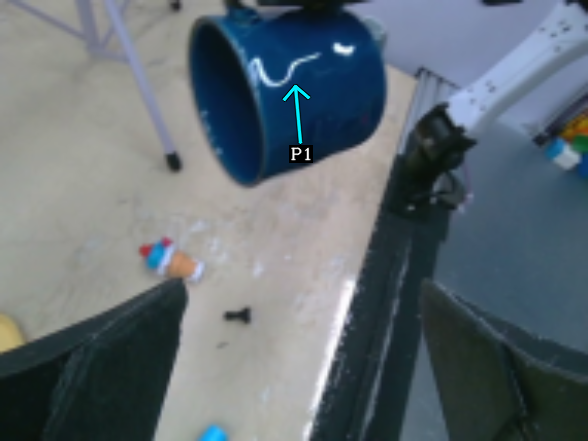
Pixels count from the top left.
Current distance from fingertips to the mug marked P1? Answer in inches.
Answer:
3.4 inches
